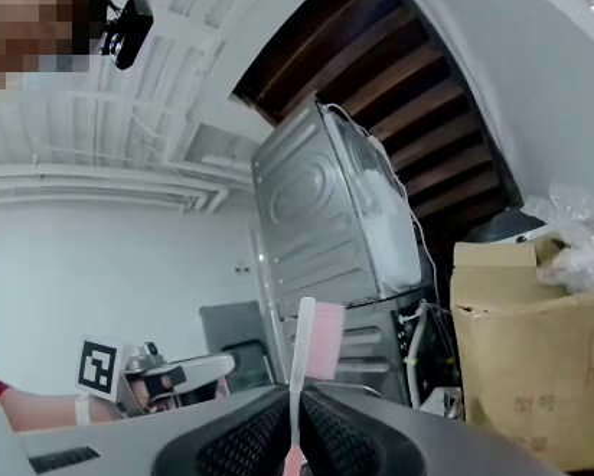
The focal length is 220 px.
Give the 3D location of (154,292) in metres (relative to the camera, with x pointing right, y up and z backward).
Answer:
(-1.305, -0.456, -1.758)

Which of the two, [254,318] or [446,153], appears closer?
[446,153]

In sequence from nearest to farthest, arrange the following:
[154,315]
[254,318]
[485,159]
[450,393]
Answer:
[450,393], [485,159], [154,315], [254,318]

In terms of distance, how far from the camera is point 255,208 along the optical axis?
9.520ft

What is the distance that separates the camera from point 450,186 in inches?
65.65

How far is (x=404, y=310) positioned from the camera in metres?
0.573

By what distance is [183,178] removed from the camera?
1.910m

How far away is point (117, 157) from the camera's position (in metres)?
1.732

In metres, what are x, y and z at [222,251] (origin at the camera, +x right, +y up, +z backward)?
(-0.836, -0.141, -2.393)

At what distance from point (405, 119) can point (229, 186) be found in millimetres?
1692

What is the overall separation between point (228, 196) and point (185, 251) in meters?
0.874

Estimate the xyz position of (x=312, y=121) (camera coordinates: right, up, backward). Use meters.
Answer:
(0.056, 0.457, -0.824)

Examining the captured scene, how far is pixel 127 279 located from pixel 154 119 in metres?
1.382

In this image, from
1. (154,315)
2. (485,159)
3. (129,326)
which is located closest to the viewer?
(485,159)

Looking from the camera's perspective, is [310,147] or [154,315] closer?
[310,147]

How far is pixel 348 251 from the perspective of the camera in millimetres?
675

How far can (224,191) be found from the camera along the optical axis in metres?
2.201

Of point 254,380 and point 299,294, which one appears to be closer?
point 299,294

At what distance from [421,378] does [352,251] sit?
438 mm

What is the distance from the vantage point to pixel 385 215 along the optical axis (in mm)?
702

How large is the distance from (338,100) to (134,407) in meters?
1.825

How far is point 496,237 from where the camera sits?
0.797 metres

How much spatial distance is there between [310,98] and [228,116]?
956 millimetres
